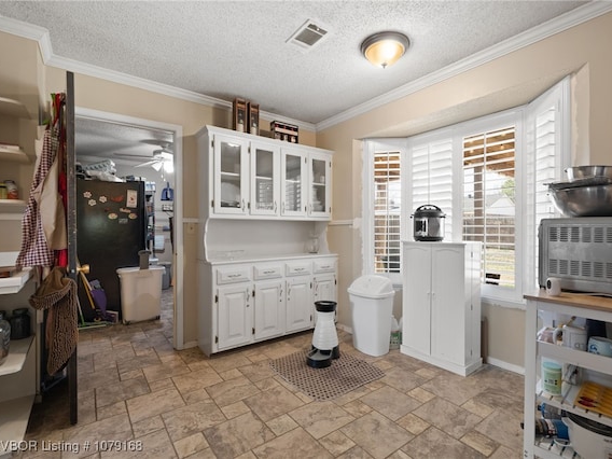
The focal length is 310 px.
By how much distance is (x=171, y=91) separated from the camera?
325 centimetres

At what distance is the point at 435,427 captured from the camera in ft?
6.37

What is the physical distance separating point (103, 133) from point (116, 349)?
10.3ft

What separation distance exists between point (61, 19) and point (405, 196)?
3.28m

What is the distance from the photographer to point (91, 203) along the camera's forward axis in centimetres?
440

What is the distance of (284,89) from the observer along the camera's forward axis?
3.22m

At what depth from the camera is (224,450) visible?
1792mm

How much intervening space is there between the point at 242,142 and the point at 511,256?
2.82 m

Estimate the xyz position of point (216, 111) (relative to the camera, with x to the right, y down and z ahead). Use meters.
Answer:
(-1.00, -1.32, 3.54)

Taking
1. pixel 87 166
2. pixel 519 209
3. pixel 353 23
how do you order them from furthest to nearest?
pixel 87 166 → pixel 519 209 → pixel 353 23

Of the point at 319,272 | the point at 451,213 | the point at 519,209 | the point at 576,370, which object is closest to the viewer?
the point at 576,370

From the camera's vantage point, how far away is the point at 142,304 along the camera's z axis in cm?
441

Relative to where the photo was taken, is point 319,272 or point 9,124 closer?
point 9,124

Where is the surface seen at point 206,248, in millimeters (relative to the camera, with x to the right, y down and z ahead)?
(-1028, 197, 3290)

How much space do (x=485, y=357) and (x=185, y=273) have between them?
308cm

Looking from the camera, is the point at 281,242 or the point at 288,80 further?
the point at 281,242

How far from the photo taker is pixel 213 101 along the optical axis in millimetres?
3495

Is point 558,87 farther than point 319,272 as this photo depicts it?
No

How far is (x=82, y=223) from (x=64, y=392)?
8.53ft

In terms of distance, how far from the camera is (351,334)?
12.1 ft

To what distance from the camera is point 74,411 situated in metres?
2.06

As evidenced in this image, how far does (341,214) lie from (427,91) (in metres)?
1.68

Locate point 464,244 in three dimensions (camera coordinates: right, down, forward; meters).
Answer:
(1.36, 0.12, 2.60)
